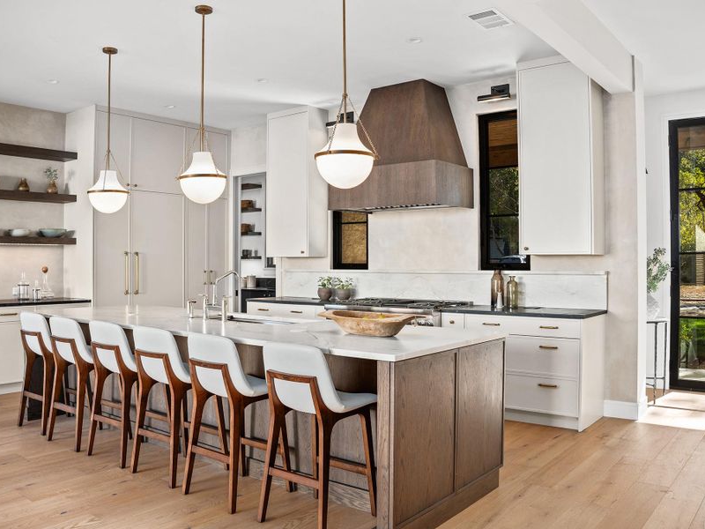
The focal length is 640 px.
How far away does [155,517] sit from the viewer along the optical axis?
307 centimetres

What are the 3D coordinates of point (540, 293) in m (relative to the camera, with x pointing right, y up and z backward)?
(1.58, -0.24, -5.40)

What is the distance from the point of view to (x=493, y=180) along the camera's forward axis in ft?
18.9

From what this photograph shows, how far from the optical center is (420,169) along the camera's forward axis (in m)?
5.33

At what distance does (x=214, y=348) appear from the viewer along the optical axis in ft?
10.3

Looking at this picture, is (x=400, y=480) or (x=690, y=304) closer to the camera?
(x=400, y=480)

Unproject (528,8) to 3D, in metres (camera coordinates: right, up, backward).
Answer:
(0.93, 1.35, -3.40)

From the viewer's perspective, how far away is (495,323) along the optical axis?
4.96 metres

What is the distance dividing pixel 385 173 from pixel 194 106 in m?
2.36

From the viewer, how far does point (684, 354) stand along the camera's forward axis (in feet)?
19.9

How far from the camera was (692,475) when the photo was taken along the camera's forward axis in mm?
3712

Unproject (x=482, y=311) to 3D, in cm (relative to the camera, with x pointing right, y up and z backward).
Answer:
(102, -37, -504)

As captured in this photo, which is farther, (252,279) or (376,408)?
(252,279)

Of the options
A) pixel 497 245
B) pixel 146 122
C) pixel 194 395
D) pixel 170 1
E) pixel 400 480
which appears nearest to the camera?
pixel 400 480

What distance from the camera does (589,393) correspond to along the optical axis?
15.7 feet

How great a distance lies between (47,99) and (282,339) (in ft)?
14.8

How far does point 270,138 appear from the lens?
685 cm

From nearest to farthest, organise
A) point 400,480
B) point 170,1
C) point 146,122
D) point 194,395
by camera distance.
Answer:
point 400,480 → point 194,395 → point 170,1 → point 146,122

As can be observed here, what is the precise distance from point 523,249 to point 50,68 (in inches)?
164

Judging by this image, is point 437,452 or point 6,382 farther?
point 6,382

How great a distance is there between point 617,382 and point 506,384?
92cm

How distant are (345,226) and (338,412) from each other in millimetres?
4161

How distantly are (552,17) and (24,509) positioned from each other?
12.5ft
